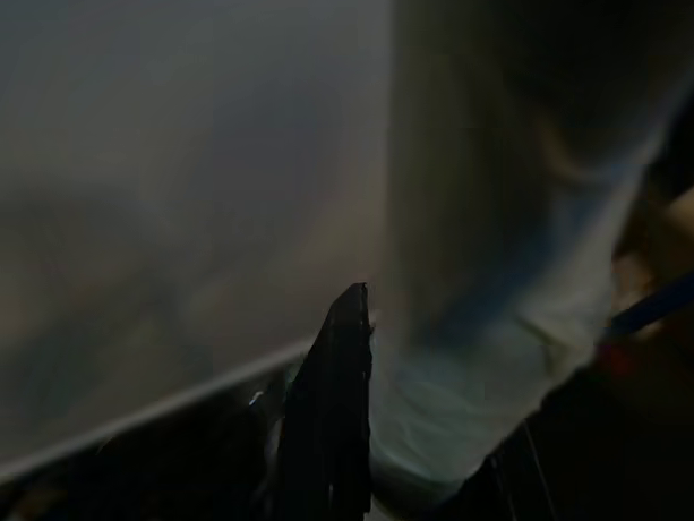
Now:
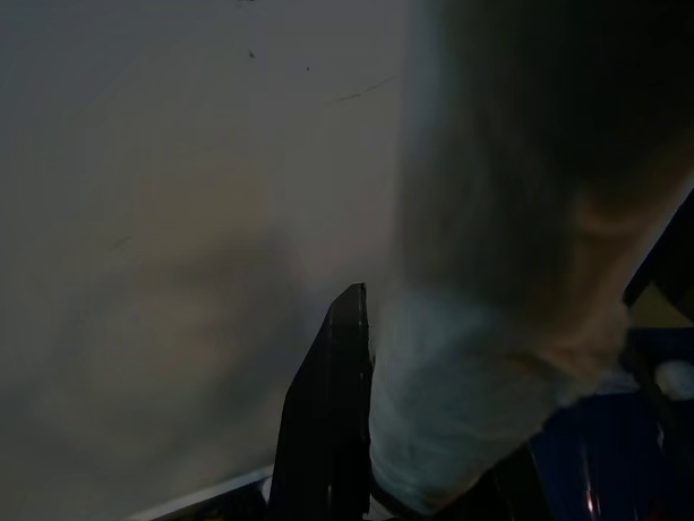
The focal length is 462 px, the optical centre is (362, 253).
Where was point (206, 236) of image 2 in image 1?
[90, 161]
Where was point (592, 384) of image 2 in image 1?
on the gripper
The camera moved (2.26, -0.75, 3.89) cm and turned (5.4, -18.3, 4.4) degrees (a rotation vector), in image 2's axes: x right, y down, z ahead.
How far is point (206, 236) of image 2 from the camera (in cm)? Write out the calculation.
Same point in image 1: (90, 161)
Lens distortion: small
Without the rotation = (90, 161) rotated by (-5.4, 18.3, -4.4) degrees = (260, 227)
Parallax in x = 260 − 206 = 54 px
Pixels from centre = 260 − 362 = -102 px
Depth = (focal length × move right − pixels from centre × move ahead) ÷ parallax = (462 × 2.26 − (-102) × 3.89) ÷ 54 = (1044.12 − (-396.78)) ÷ 54 = 1440.9 ÷ 54 = 26.7 cm
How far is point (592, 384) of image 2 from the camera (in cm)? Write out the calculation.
Same point in image 1: it moves with the camera, so can't triangulate
Depth ≈ 5.8 cm
